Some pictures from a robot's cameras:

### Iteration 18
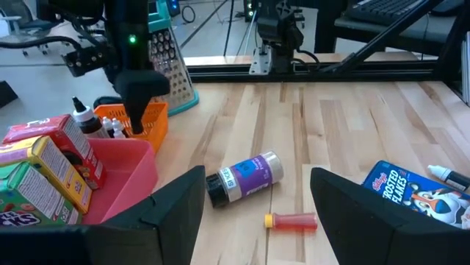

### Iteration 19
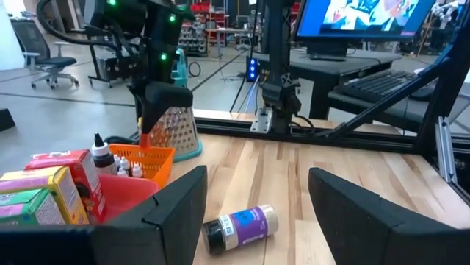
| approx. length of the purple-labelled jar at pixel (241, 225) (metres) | 0.11 |
